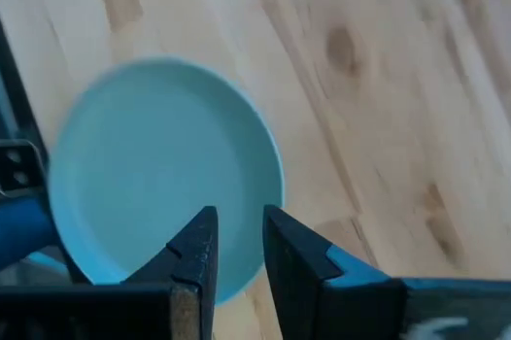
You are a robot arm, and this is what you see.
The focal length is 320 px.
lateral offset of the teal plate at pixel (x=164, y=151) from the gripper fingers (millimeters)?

From here, 46 millimeters left.

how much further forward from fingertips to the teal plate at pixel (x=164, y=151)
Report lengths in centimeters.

Around 13.6 centimeters forward.

